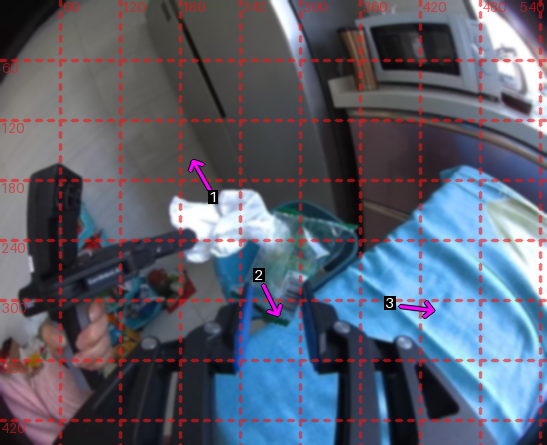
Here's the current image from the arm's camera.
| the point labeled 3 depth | 12.2 cm |
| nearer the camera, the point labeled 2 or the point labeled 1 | the point labeled 2 |
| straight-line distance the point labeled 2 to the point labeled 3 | 12.2 cm |
